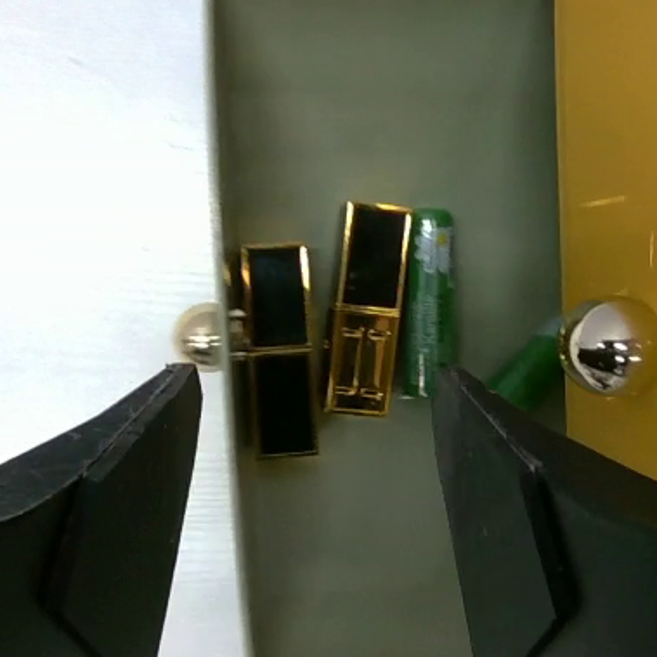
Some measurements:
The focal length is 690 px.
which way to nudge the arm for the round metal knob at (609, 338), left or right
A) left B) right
B) right
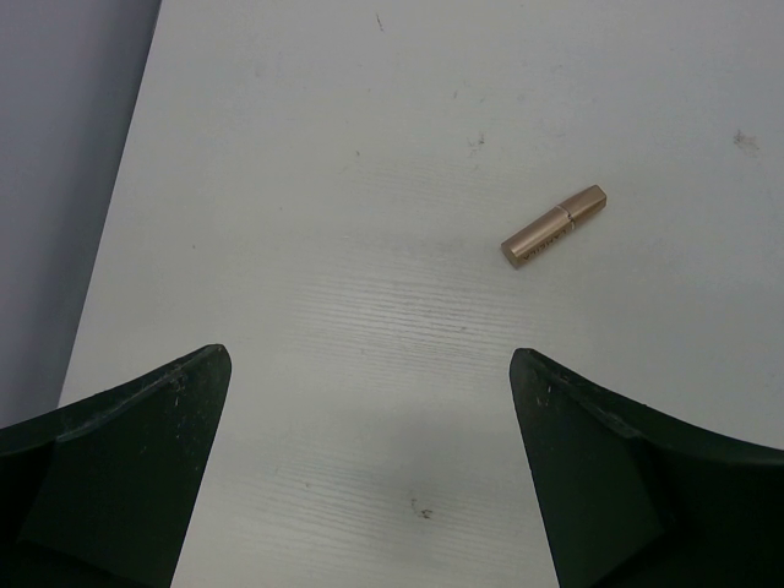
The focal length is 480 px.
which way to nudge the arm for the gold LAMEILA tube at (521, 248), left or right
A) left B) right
B) right
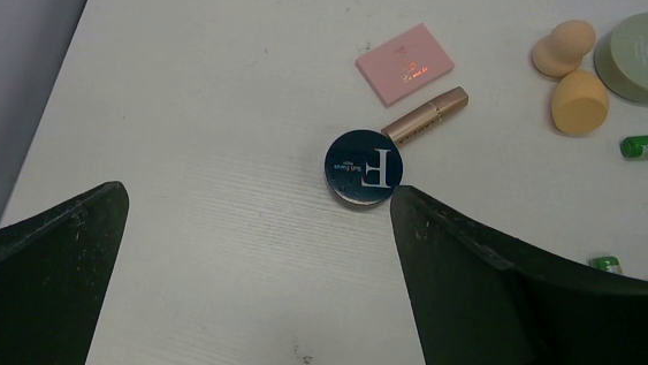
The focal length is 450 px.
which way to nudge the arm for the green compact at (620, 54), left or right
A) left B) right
B) right
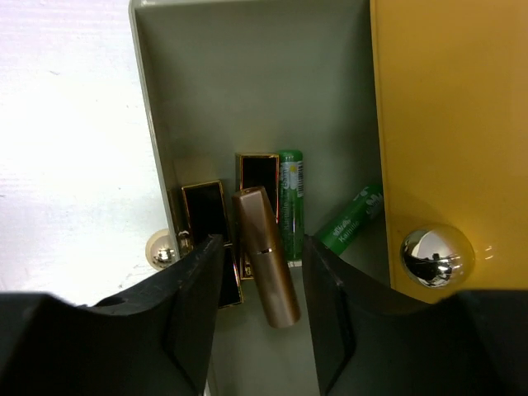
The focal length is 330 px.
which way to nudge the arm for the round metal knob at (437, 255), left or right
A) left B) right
B) right
